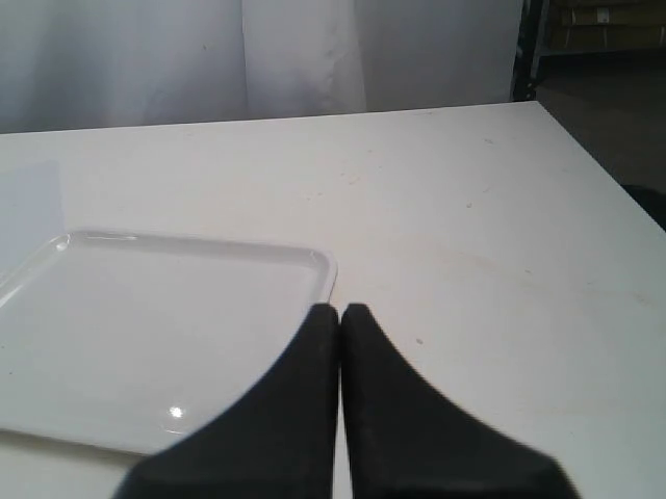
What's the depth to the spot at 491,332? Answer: 0.360 metres
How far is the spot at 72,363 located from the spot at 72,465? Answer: 0.078 metres
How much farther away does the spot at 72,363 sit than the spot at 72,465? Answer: 0.059 metres
